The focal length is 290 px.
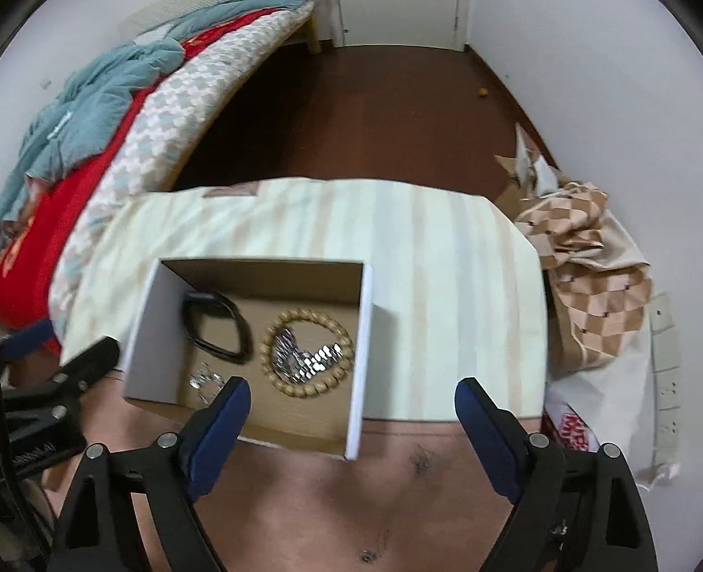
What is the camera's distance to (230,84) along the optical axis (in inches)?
22.89

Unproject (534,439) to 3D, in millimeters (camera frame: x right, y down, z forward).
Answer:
(54, 44, 62)

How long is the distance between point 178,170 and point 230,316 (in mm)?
445

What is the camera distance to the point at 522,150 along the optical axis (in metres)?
0.595

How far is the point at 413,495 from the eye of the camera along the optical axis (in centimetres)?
17.5

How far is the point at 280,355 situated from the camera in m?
0.229

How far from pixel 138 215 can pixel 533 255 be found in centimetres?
50.1

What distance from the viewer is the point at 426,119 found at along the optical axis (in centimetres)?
104.9

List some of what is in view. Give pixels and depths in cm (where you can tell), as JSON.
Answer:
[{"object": "open cardboard box", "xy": [360, 359], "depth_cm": 15.6}, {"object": "small silver chain", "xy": [206, 382]}, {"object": "wooden bead bracelet", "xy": [308, 391]}, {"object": "striped cream cloth", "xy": [447, 275], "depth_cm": 24.6}, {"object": "black band", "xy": [217, 329]}]

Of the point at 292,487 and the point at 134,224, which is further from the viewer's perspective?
the point at 134,224

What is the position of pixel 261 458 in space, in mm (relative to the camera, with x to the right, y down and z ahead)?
(-74, 140, 195)

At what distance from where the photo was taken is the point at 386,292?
247 millimetres

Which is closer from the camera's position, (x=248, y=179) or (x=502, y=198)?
(x=502, y=198)

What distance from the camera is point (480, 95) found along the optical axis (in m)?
1.148

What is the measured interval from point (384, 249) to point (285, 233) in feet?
0.330

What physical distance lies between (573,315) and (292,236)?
53.8 cm

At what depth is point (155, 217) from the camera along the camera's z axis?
1.049 feet

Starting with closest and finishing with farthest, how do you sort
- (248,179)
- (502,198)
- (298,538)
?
(298,538) < (502,198) < (248,179)
